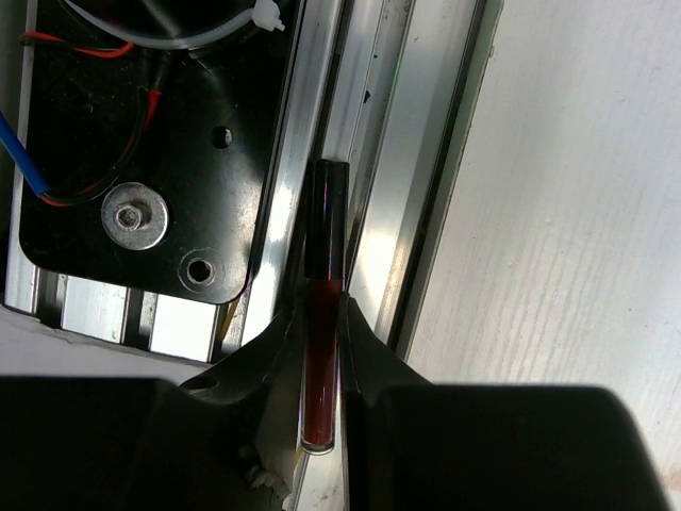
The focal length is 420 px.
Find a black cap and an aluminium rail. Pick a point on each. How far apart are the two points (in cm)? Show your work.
Black cap: at (327, 221), depth ≈ 13.1 cm
Aluminium rail: at (367, 160), depth ≈ 13.4 cm
Offset across the image ≈ 2.4 cm
Depth offset = 13.4 − 13.1 = 0.3 cm
Total distance = √(offset across the image² + depth offset²) = √(2.4² + 0.3²) = 2.4 cm
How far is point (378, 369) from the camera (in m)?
0.08
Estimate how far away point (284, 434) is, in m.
0.09
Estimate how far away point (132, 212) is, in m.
0.12
